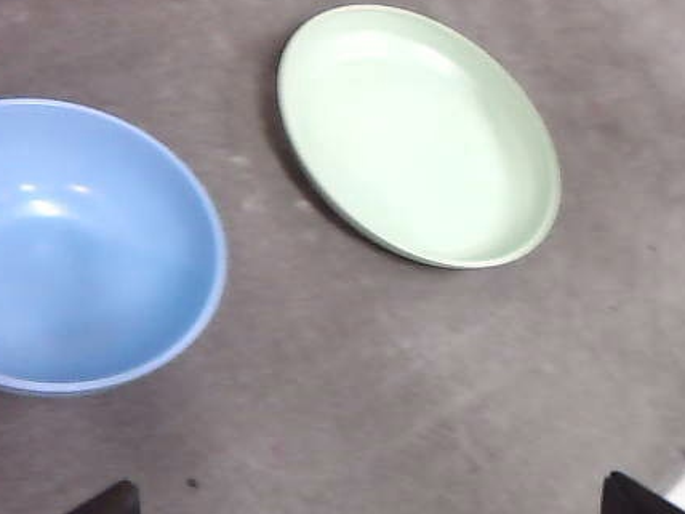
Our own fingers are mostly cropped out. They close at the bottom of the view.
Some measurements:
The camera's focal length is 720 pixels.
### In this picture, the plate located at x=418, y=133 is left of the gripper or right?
Right!

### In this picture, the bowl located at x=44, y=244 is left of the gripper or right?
Left!

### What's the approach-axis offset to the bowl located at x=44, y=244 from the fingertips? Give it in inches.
Estimated 8.9 inches.

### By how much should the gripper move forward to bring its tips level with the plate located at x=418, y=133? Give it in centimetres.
Close to 40.0 centimetres.

